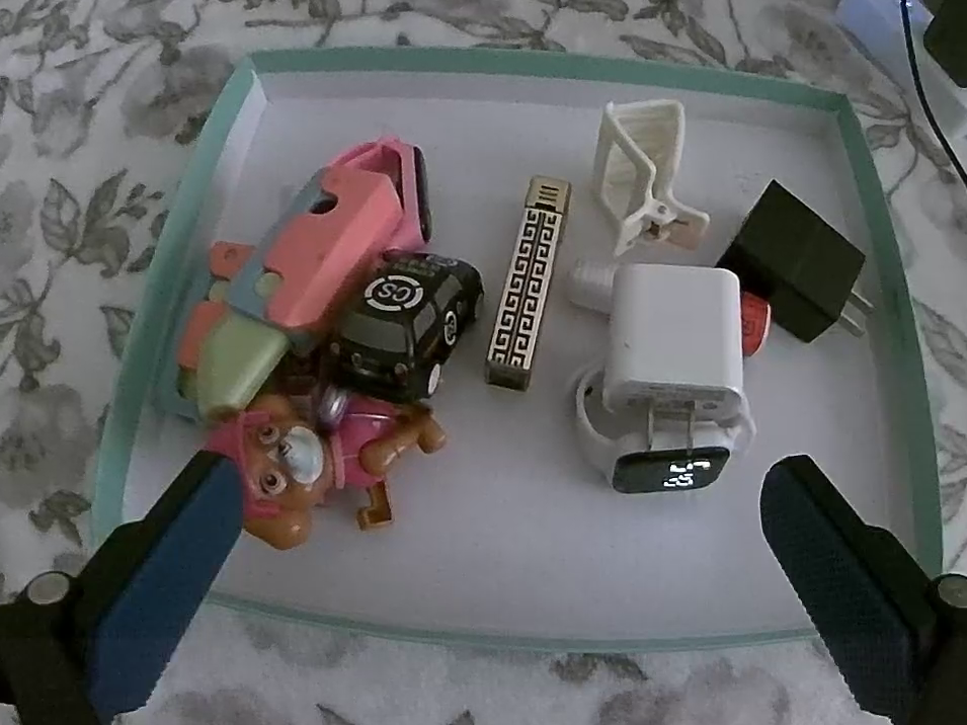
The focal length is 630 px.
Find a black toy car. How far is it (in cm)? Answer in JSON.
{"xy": [410, 324], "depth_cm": 17.8}
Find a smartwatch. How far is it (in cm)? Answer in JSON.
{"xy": [663, 467], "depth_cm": 18.3}
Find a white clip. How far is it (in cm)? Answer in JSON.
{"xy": [644, 157], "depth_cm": 20.9}
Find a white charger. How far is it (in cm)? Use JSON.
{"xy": [673, 345], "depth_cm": 17.9}
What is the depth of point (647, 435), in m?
0.18
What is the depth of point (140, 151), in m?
0.28
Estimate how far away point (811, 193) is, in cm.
26.2
